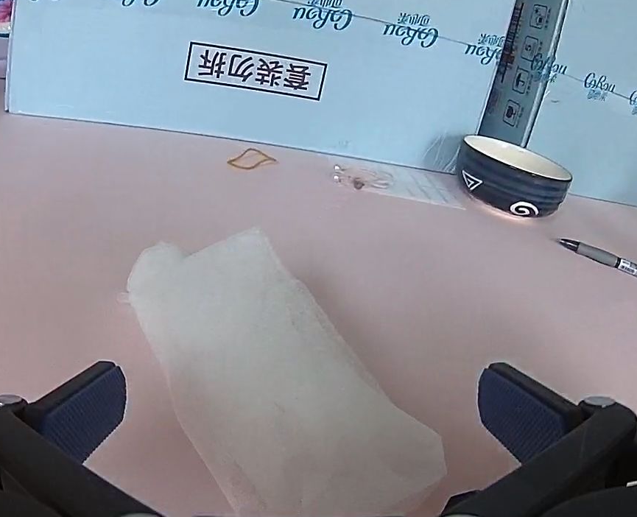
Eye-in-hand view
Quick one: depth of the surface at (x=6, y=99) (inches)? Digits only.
17.7
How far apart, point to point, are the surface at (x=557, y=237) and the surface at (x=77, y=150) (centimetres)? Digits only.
42.6
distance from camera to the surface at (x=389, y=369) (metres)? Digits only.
0.255
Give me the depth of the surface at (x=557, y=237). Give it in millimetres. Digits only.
478
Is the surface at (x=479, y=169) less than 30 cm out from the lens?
no
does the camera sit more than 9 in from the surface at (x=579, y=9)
yes
